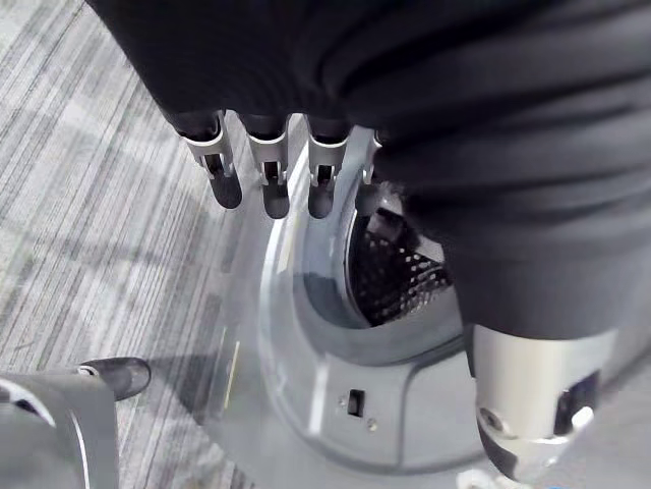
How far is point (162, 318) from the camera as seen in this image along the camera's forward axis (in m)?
0.557

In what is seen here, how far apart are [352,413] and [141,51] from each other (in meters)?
0.207

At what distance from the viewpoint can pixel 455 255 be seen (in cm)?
6.5

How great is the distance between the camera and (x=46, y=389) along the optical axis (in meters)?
0.206

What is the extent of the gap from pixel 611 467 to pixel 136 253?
65.1 cm

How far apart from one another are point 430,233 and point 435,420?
0.115m

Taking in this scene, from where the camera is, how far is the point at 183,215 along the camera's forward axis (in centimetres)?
62.0

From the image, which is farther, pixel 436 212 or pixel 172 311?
pixel 172 311

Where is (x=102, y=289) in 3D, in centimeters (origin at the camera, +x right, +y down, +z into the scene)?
(-38.9, 5.7, 52.4)

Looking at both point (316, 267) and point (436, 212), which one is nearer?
point (436, 212)

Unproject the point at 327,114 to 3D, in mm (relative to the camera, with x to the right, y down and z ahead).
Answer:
(-1, -35, 75)

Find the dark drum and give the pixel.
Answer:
[393, 269]

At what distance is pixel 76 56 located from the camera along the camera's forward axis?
0.597 m

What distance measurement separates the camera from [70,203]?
0.533 m

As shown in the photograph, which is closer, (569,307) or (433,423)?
(569,307)

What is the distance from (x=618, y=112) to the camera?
41mm

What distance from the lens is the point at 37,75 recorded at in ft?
1.821

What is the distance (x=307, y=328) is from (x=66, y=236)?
0.486m
